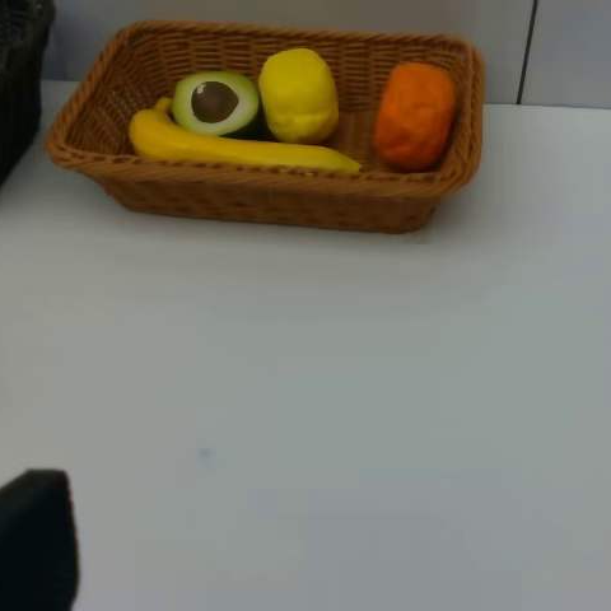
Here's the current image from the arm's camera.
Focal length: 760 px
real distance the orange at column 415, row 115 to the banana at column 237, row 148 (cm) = 12.8
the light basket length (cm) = 29.4
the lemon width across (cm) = 5.7
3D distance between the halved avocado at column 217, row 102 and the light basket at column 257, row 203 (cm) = 9.2
